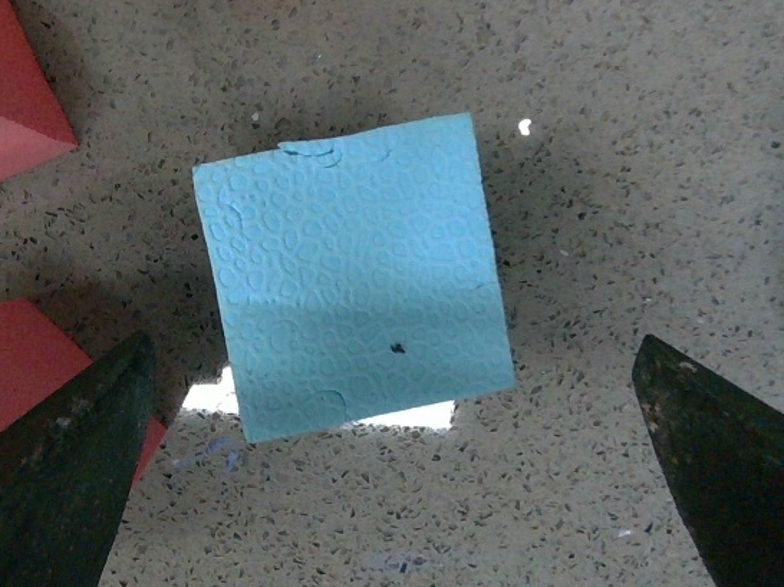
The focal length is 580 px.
The real width of the smooth blue block at 355,271 is roughly 0.056 meters.
By my estimate, the smooth blue block at 355,271 is 0.116 meters from the camera.
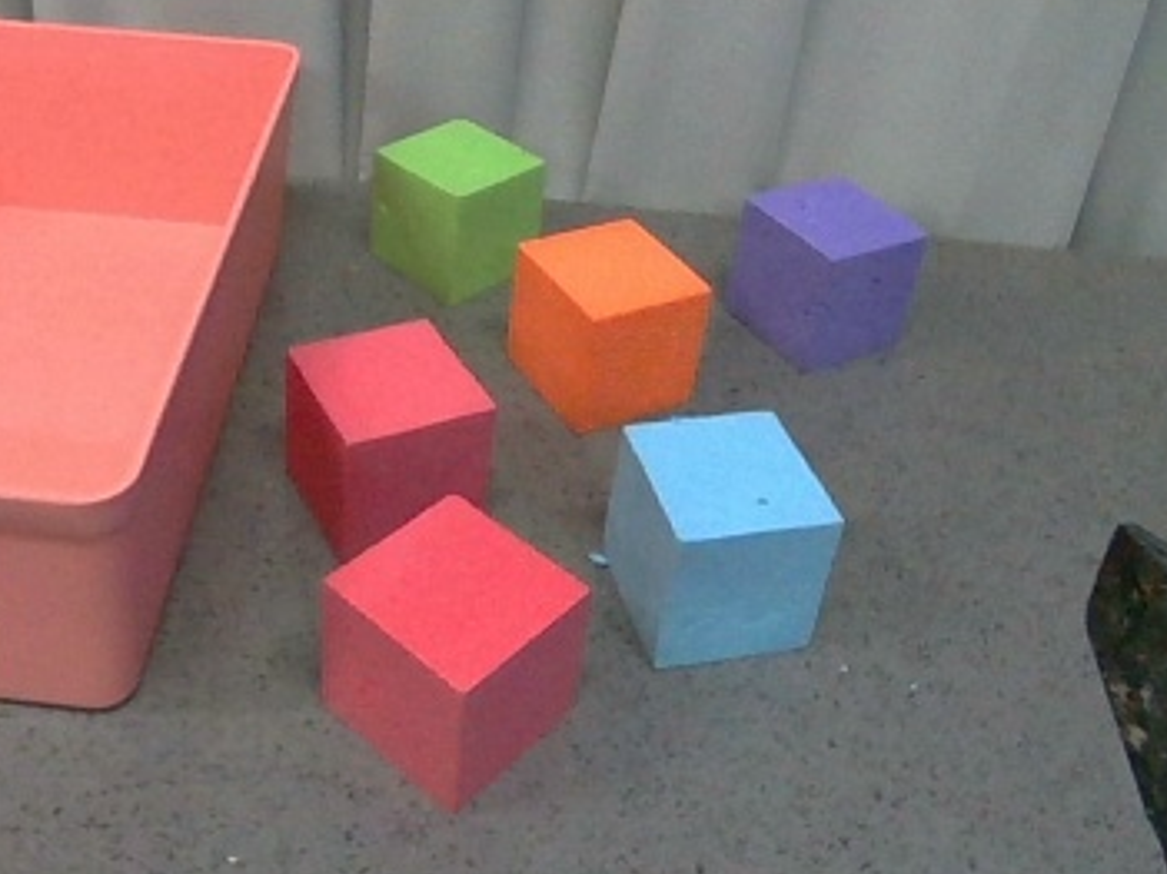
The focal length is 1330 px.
By my estimate, the smooth blue block at 719,520 is 0.432 meters from the camera.
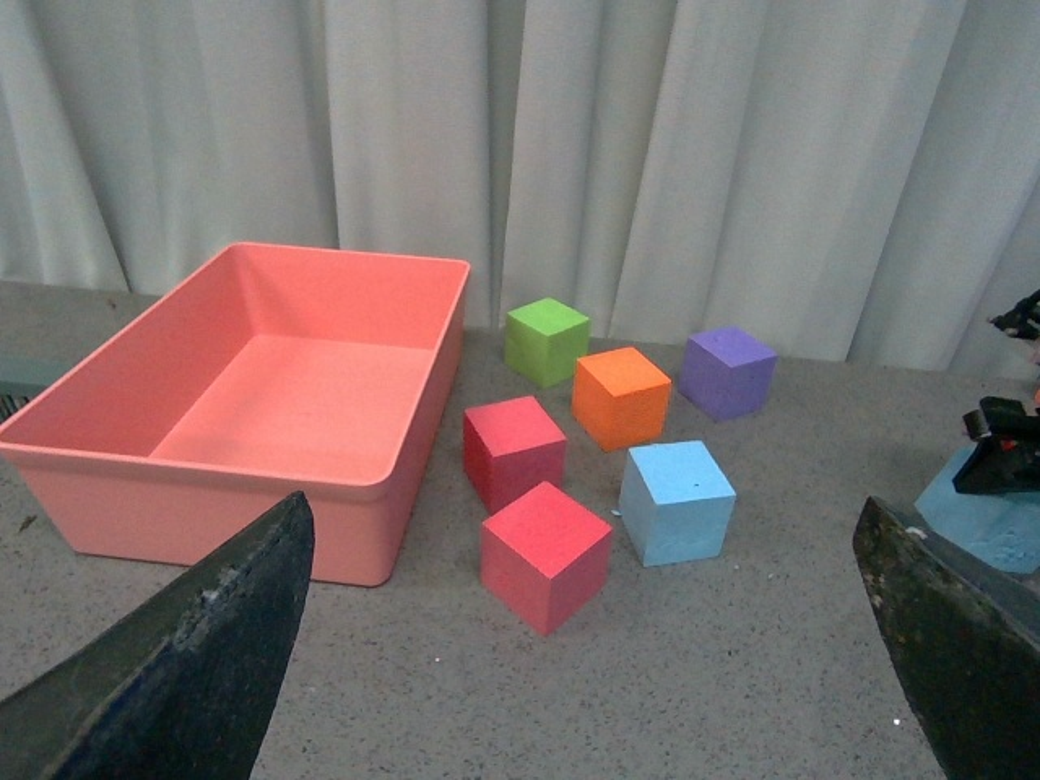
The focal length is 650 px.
By my estimate, the smooth blue block at 676,502 is 0.426 meters from the camera.
